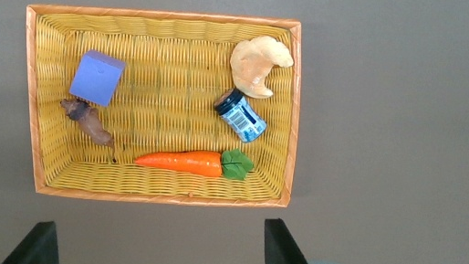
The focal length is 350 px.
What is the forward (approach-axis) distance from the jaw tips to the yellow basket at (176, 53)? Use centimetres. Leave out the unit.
41.5
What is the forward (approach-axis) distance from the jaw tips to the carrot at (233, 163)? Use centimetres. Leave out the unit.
38.6
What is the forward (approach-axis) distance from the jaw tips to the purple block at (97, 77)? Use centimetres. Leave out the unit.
35.4
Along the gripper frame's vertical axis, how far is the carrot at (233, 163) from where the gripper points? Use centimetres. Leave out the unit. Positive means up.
-9.2
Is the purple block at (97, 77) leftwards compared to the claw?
yep
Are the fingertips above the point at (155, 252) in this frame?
yep
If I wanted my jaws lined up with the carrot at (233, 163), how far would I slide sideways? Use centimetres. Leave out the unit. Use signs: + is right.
+9.0
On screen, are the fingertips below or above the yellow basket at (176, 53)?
below
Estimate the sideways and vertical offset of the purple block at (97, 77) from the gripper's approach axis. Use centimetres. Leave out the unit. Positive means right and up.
[-11.3, +4.7]
